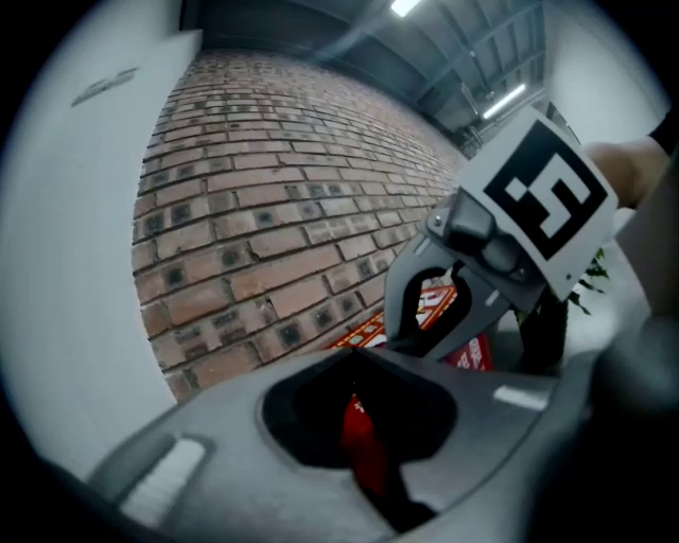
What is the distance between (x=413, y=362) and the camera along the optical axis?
0.261 ft

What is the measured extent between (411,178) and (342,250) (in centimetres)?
60.4

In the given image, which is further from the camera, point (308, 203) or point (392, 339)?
point (308, 203)

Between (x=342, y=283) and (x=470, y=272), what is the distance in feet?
0.917

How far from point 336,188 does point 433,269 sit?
0.407 m

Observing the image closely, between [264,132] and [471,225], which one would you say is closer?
[471,225]

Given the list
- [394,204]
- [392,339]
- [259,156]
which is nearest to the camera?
[392,339]

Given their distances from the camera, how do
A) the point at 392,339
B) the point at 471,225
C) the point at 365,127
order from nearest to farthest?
the point at 471,225 < the point at 392,339 < the point at 365,127

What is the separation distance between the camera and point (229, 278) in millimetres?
249

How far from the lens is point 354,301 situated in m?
0.360

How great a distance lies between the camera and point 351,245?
0.400 meters

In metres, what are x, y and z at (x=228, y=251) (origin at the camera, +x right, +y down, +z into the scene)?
(-0.218, -0.031, 0.259)

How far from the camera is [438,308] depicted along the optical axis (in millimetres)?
246

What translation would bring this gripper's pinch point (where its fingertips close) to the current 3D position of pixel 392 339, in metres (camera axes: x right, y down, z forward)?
(0.032, 0.008, 0.018)

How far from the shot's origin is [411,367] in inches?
2.77

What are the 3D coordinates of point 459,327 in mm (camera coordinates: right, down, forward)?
(86, 44, 102)

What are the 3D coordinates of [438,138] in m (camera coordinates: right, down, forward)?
(1.292, -1.815, 1.671)

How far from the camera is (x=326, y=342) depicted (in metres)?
0.303

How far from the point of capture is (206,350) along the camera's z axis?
19.8 centimetres

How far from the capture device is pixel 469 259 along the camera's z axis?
0.095 metres

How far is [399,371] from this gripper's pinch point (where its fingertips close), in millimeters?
46

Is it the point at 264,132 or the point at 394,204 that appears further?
the point at 394,204

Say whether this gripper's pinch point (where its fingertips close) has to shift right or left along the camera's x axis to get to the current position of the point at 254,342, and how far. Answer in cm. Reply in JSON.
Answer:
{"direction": "left", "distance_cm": 16.7}

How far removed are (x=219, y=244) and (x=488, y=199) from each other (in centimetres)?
36.4

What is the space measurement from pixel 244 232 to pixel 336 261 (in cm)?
20.6

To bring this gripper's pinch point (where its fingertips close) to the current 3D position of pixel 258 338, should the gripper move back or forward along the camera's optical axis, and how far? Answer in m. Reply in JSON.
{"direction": "forward", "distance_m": 0.137}

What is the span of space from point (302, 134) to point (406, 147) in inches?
28.44
